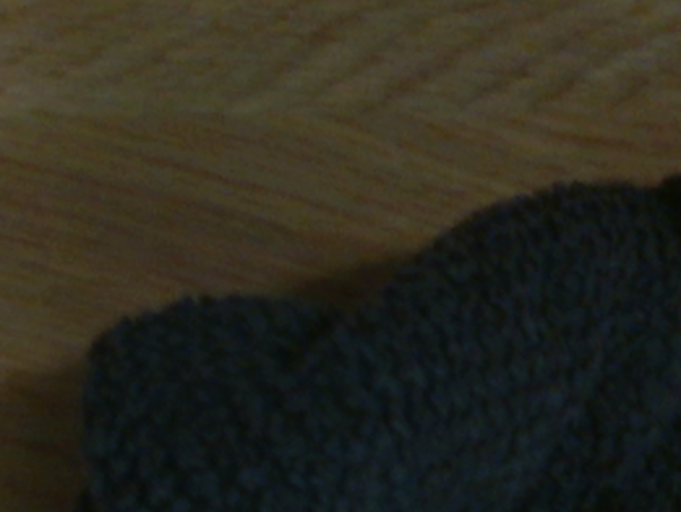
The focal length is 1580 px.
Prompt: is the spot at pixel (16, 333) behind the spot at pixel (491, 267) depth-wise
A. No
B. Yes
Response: B.

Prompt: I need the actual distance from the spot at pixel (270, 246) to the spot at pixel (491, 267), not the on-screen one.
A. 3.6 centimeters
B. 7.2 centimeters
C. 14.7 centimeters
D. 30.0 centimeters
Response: B.

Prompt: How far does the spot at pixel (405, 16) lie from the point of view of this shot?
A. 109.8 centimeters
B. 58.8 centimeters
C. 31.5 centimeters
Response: C.

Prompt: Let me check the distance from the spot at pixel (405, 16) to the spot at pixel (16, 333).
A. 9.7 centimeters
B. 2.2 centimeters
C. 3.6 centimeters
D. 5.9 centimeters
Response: A.

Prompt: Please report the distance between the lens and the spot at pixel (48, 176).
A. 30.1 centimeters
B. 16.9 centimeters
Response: A.

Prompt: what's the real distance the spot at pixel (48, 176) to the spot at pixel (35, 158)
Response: 0.5 centimeters.

